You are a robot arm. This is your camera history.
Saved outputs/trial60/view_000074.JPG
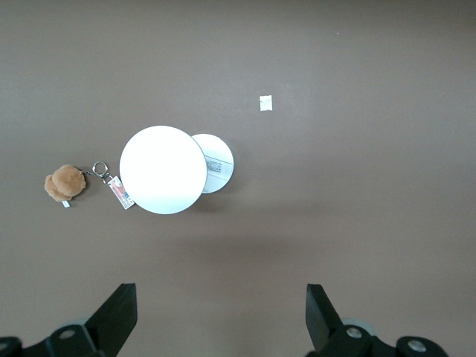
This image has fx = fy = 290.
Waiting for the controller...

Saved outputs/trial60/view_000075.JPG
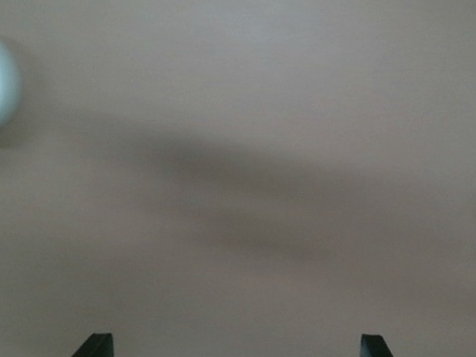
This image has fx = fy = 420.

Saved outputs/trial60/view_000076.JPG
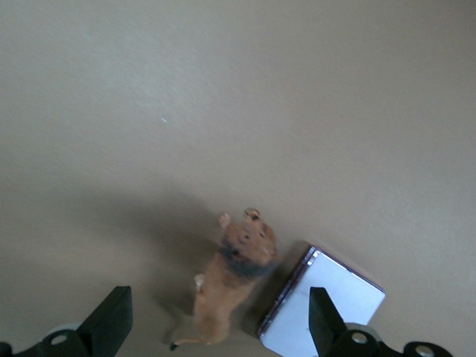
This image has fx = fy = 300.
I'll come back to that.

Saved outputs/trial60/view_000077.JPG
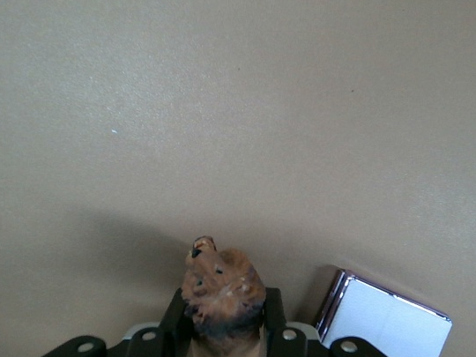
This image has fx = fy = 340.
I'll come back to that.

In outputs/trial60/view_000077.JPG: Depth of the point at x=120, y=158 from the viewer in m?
Approximately 0.183 m
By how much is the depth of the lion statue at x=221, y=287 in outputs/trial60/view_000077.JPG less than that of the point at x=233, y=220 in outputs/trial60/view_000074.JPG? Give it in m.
0.481 m
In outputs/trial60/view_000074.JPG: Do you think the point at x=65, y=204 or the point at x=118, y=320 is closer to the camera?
The point at x=118, y=320
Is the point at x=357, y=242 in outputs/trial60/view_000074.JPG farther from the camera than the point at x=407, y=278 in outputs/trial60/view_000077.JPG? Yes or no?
Yes
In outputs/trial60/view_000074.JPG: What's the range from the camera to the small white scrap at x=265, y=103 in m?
Approximately 0.577 m
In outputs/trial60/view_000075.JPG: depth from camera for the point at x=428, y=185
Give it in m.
Approximately 0.464 m
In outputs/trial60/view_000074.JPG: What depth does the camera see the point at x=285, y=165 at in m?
Approximately 0.593 m
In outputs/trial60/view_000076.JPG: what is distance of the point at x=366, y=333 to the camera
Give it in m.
Approximately 0.104 m
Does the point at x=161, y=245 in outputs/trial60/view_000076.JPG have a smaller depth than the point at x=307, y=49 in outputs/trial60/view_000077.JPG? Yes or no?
No
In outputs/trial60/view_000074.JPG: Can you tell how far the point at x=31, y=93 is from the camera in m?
Approximately 0.583 m
